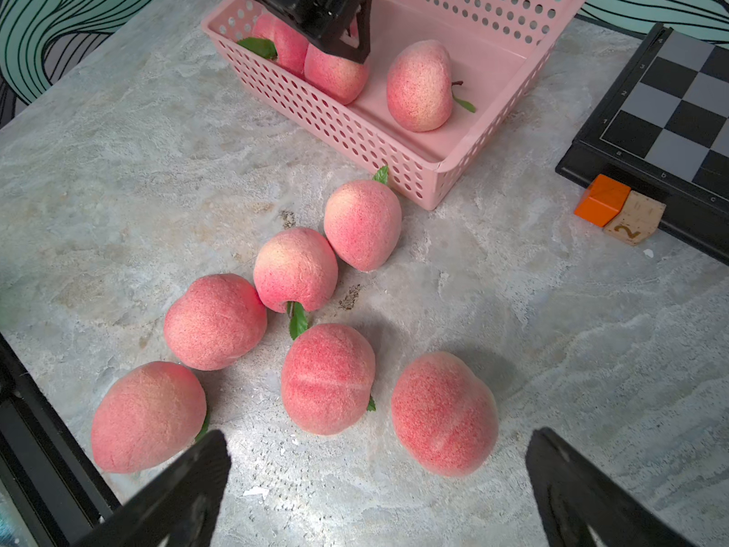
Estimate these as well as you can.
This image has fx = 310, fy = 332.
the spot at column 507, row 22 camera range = 36.0 centimeters.
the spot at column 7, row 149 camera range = 45.1 centimeters.
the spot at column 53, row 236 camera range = 38.6 centimeters.
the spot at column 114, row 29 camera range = 55.8 centimeters.
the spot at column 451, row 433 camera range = 19.8 centimeters.
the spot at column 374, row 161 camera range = 32.0 centimeters.
